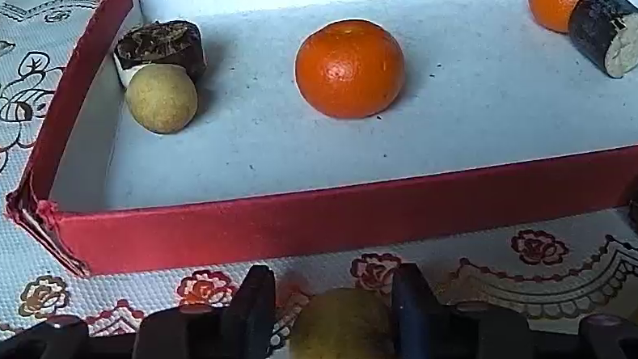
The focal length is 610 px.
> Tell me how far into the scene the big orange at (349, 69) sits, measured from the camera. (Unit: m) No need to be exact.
0.23 meters.
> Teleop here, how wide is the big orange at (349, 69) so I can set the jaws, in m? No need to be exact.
That'd be about 0.04 meters.
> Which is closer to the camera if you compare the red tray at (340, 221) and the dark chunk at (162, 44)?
The red tray, I think.
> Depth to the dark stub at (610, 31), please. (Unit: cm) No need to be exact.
I'd say 25 centimeters.
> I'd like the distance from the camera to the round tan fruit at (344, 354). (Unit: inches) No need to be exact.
The depth is 5 inches.
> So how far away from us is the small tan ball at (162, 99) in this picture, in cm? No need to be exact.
Somewhere near 23 centimeters.
